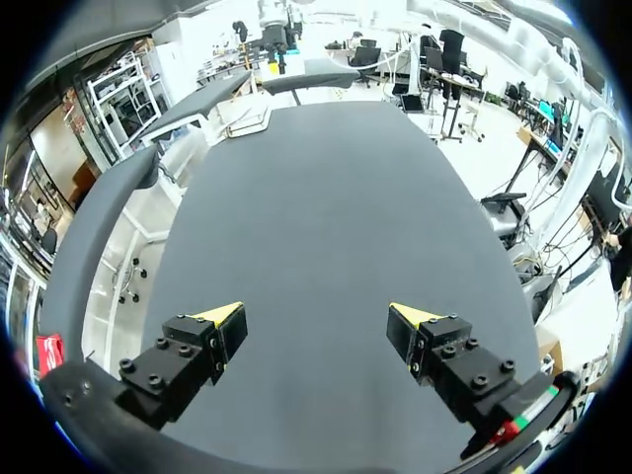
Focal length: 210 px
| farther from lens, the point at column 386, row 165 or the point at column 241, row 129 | The point at column 241, row 129. |
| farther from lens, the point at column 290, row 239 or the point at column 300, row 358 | The point at column 290, row 239. |
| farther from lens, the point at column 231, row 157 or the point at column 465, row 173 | The point at column 465, row 173. |
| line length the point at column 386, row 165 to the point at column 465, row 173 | 171 cm. |
